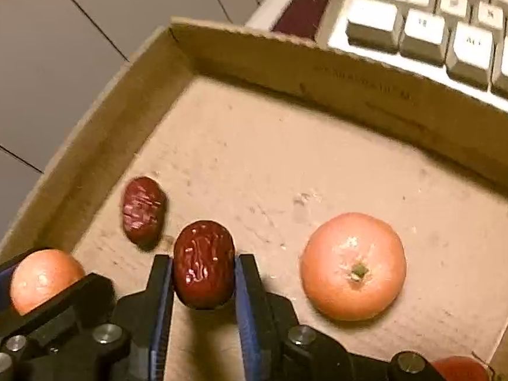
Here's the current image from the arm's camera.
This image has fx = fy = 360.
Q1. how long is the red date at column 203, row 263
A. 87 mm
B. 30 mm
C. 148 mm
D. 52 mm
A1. B

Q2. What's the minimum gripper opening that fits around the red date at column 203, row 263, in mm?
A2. 20 mm.

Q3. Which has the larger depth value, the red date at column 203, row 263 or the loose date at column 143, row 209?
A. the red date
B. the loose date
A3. B

